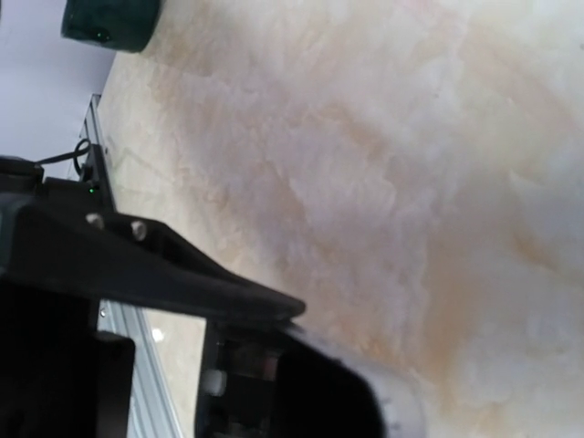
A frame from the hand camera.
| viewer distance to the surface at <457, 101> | 0.164 m |
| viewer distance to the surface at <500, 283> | 0.144 m |
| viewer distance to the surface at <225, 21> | 0.326 m |
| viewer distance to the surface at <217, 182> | 0.301 m |
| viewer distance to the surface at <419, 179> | 0.175 m |
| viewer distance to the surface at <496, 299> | 0.144 m |
